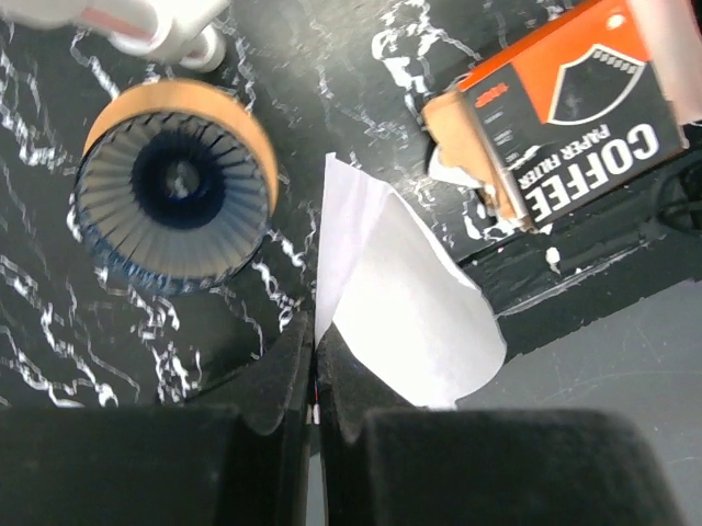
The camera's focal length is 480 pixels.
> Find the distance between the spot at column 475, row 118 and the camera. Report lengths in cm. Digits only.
37.2
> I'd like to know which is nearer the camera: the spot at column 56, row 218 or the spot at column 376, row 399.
spot at column 376, row 399
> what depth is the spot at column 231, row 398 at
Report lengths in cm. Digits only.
8.1
